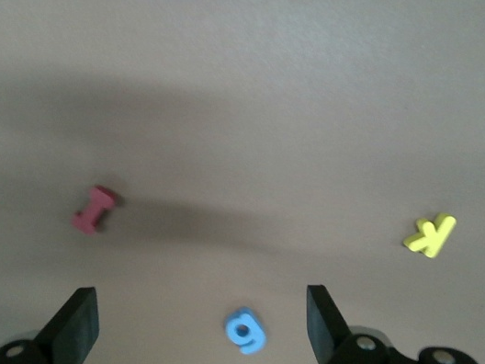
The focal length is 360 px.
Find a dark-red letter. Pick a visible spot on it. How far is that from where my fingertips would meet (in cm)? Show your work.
Where the fingertips would meet: pixel (203, 290), depth ≈ 16.4 cm
Dark-red letter: pixel (94, 209), depth ≈ 23.2 cm
Forward = object depth − fingertip depth = 23.2 − 16.4 = 6.8 cm
Right of the fingertips ≈ -7.6 cm
Down from the fingertips ≈ -2.9 cm
Straight-line distance = √(forward² + right² + down²) = √(6.8² + (-7.6)² + (-2.9)²) = 10.6 cm
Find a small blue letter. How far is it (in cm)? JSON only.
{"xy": [243, 329], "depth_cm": 26.7}
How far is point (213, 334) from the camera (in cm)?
27.1
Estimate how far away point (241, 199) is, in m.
0.244
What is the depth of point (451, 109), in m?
0.233
